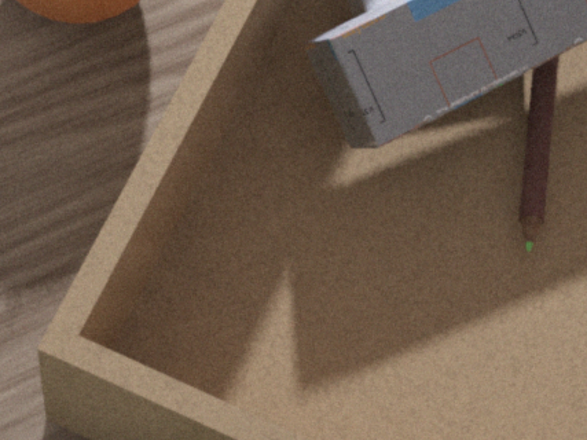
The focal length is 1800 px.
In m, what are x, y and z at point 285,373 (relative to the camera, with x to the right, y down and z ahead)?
(-0.003, 0.059, 0.686)

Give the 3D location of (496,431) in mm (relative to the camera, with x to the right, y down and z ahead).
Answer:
(77, 80, 684)

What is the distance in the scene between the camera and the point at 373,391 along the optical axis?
2.252ft

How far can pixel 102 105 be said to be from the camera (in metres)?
0.731

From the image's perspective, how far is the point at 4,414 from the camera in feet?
2.208

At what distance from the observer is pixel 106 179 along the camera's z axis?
28.25 inches

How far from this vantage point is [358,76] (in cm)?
68.4

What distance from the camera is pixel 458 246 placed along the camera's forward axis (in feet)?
2.346

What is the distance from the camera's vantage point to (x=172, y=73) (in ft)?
2.429

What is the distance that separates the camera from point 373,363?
69.1cm

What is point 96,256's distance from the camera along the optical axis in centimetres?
62.2
